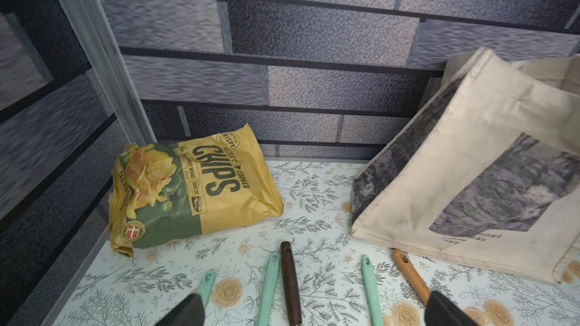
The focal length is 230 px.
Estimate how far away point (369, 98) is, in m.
0.507
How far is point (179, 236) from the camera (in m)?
0.354
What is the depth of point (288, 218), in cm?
43.4
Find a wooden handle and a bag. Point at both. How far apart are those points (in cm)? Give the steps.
Wooden handle: pixel (290, 284), depth ≈ 32.8 cm
Bag: pixel (493, 187), depth ≈ 27.9 cm
Gap in the image plane ≈ 28.6 cm
Depth gap = 32.8 - 27.9 = 4.9 cm
Straight-line distance = √(gap in the image plane² + depth gap²) = √(28.6² + 4.9²) = 29.0 cm
